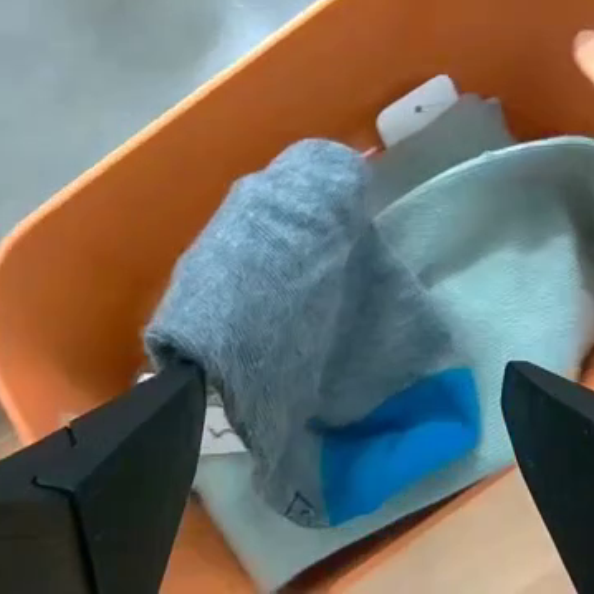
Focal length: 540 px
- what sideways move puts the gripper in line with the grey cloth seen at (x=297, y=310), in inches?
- Close to 0.5 inches left.
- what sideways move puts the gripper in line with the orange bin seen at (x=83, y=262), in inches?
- Close to 3.1 inches left.
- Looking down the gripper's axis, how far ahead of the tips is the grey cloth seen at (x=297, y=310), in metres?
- Approx. 0.018 metres.
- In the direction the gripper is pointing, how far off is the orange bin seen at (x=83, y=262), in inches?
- Approx. 2.4 inches.
